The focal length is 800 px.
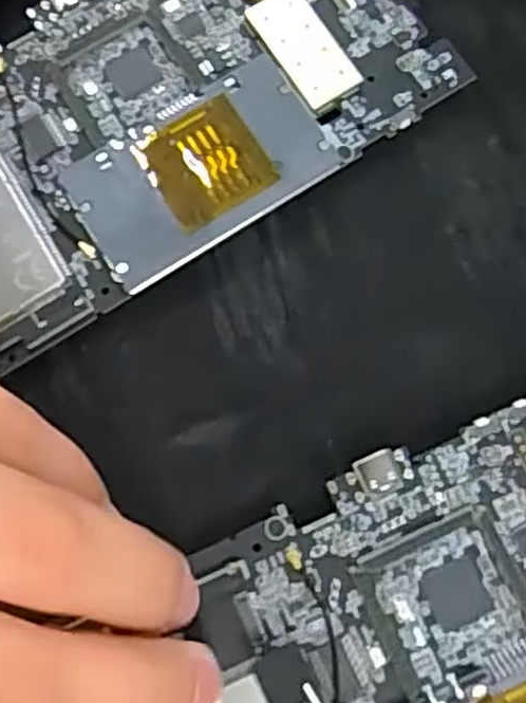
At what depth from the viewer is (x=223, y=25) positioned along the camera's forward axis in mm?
181

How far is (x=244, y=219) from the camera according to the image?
0.177m

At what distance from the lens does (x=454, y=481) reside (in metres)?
0.173

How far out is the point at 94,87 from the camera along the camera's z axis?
0.178 meters

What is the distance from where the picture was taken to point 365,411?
184 mm

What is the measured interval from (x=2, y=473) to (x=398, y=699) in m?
0.091

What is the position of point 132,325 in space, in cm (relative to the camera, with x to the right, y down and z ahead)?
(-3.0, -0.6, 18.2)

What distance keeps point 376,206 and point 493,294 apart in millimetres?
33

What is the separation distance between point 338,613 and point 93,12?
0.469 feet

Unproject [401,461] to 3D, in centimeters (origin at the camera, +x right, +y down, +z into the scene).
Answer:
(2.8, 2.1, 17.3)

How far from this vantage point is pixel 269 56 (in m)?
0.178

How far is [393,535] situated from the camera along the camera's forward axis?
0.565ft

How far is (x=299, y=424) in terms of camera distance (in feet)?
0.601

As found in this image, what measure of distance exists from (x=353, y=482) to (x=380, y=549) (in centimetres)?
1.3

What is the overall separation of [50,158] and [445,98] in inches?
3.67

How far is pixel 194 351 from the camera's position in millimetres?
184

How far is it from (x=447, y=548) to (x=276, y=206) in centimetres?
7.8

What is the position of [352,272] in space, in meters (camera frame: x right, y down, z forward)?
(0.020, -0.019, 0.187)
